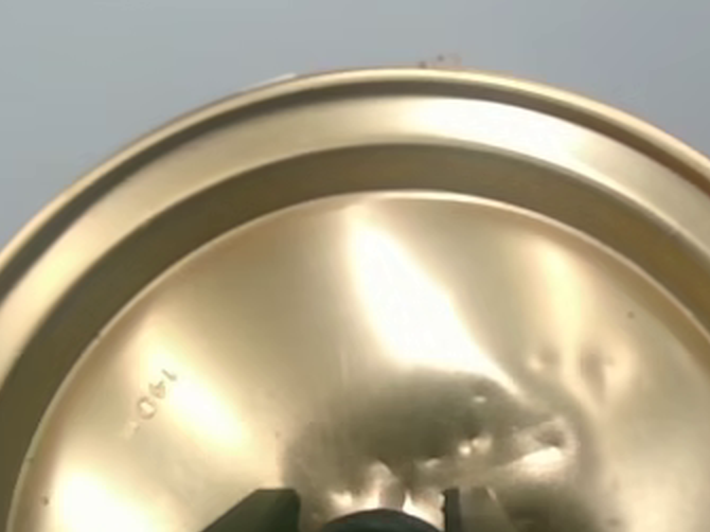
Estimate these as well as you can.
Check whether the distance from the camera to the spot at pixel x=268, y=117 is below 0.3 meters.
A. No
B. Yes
B
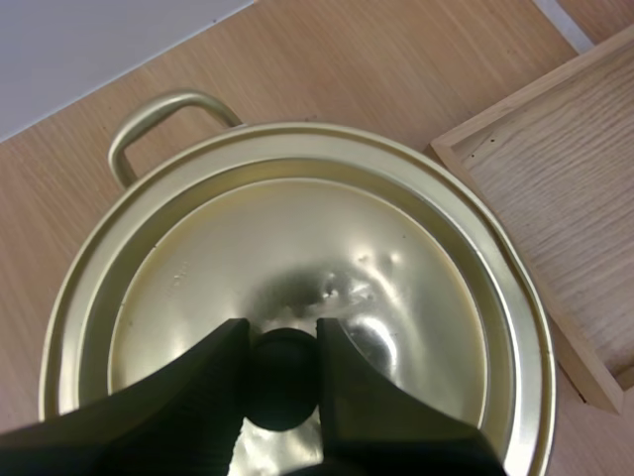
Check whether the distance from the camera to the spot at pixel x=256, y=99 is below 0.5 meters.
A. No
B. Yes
B
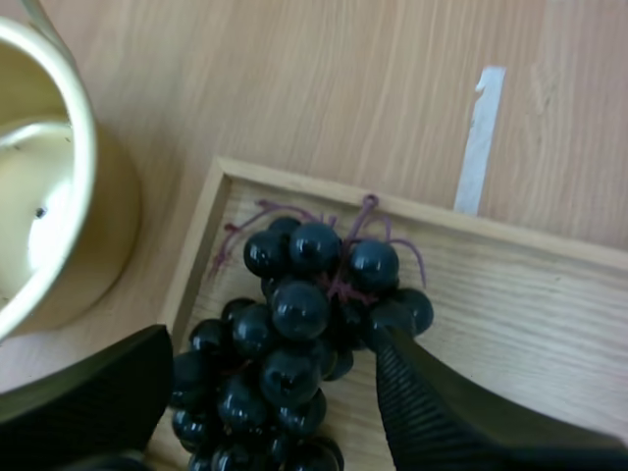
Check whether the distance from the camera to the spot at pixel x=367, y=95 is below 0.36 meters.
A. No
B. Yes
B
